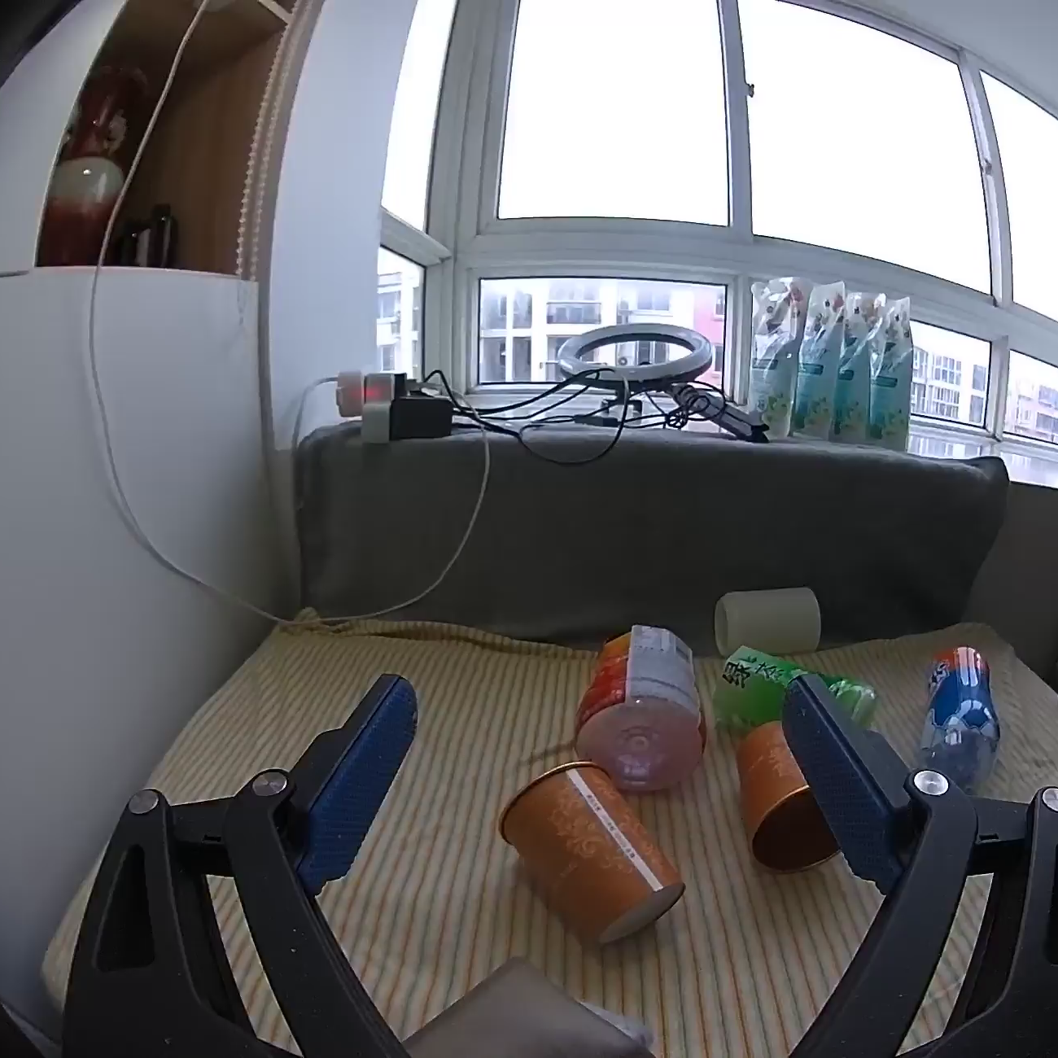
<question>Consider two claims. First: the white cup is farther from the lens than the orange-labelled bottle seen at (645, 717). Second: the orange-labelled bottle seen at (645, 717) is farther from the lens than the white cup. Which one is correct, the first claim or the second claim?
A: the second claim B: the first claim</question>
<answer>B</answer>
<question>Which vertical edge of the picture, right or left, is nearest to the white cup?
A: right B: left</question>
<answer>A</answer>
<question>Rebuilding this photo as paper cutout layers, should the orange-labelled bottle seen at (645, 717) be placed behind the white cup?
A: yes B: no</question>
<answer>B</answer>
